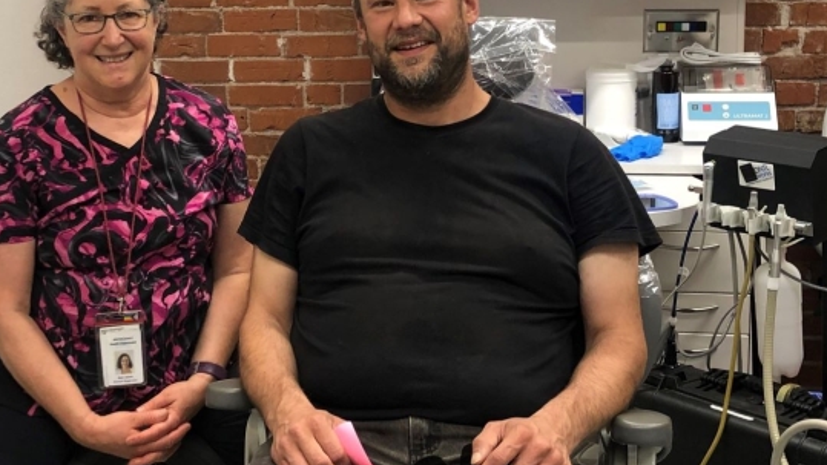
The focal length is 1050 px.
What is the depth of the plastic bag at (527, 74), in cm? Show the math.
Opposite edges: (479, 18), (574, 119)
Actual size ≈ 32.8 cm
Size in pixels = √((574 − 479)² + (119 − 18)²) = 139 px
Distance from the camera = focal length × actual size / size in pixels = 1050 × 32.8 / 139 = 247.8 cm
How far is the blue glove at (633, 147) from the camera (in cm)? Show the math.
Opposite edges: (610, 152), (663, 141)
Actual size ≈ 12.7 cm
Size in pixels = √((663 − 610)² + (152 − 141)²) = 54 px
Distance from the camera = focal length × actual size / size in pixels = 1050 × 12.7 / 54 = 246.9 cm
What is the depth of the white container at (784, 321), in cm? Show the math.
Opposite edges: (782, 261), (785, 377)
Actual size ≈ 25.5 cm
Size in pixels = √((785 − 782)² + (377 − 261)²) = 116 px
Distance from the camera = focal length × actual size / size in pixels = 1050 × 25.5 / 116 = 230.8 cm
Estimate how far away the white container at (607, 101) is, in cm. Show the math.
Opposite edges: (610, 68), (610, 135)
Actual size ≈ 17.4 cm
Size in pixels = 135 − 68 = 67 px
Distance from the camera = focal length × actual size / size in pixels = 1050 × 17.4 / 67 = 272.7 cm
